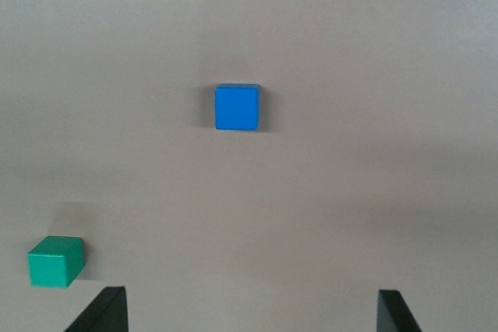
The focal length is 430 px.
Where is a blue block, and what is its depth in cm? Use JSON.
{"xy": [236, 102], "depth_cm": 49.5}
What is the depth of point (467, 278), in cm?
61.4
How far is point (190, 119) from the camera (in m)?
0.549
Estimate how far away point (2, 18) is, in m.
0.513
